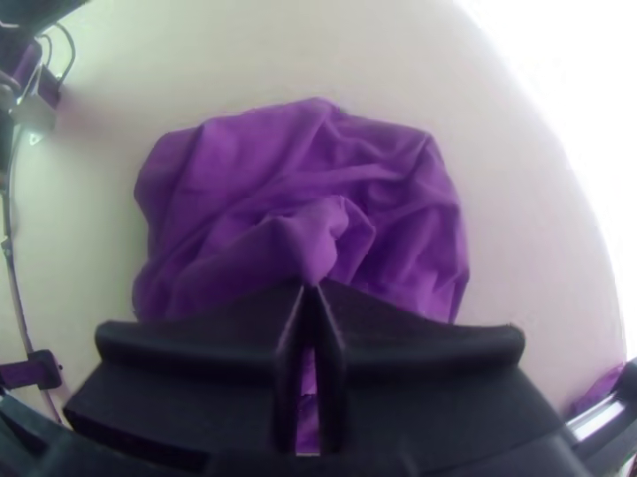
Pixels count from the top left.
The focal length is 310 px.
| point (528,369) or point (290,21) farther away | point (290,21) |
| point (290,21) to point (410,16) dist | 17.8 cm |
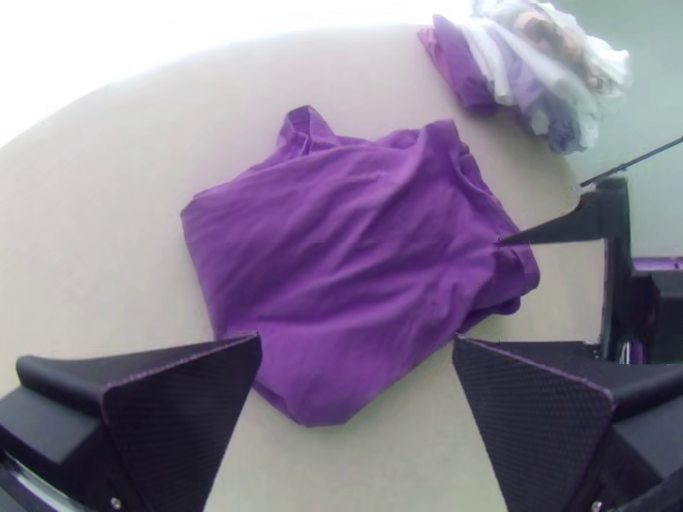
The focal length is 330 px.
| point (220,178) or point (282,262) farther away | point (220,178) |
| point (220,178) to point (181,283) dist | 8.7 cm |
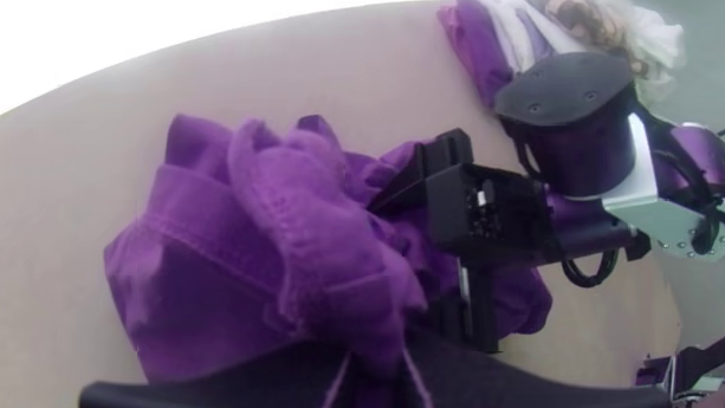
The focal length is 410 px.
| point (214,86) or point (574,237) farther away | point (214,86) |
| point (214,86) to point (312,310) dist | 30.0 cm |
